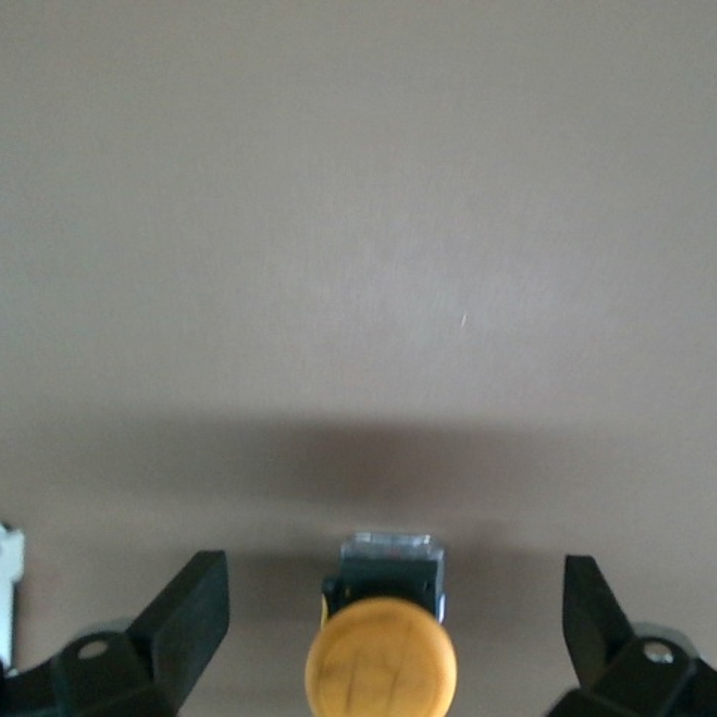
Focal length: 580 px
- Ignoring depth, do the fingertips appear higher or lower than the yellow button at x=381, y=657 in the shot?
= higher
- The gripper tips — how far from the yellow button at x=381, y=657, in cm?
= 2.4
